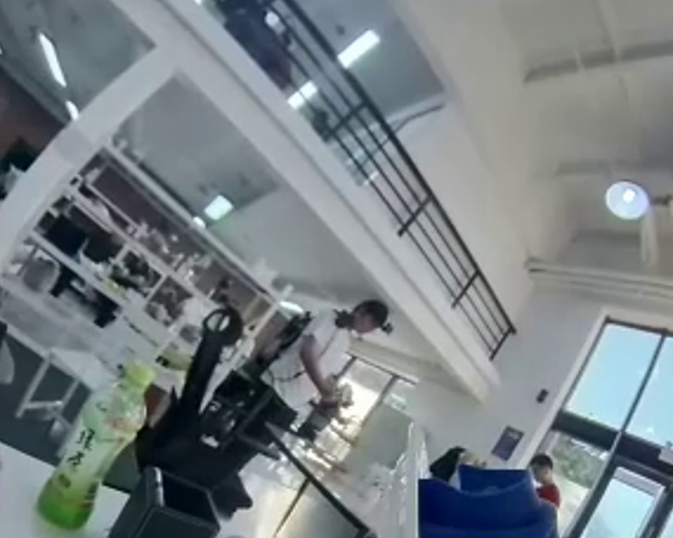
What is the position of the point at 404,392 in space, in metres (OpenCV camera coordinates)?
(1.158, 2.106, 5.804)

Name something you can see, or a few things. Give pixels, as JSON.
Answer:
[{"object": "plate", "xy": [402, 527]}, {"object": "cloth", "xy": [487, 513]}]

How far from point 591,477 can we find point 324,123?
512.1cm

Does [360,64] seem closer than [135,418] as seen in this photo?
No

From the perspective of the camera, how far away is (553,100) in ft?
14.547

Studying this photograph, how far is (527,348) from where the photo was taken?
4.826 metres

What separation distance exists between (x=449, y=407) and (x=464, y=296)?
1.756m

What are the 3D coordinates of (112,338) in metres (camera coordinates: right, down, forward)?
(-1.369, 0.350, 2.039)

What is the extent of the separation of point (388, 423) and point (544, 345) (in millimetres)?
2804

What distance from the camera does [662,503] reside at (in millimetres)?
2301

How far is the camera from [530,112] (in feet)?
15.901

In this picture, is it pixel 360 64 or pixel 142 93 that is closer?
pixel 142 93

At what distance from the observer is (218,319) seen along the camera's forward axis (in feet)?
5.482

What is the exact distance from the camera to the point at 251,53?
3450 mm

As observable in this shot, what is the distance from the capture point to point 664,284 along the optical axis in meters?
3.539

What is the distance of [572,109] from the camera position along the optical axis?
4319 mm

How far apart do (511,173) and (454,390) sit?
3.426m

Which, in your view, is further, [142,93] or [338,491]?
[142,93]
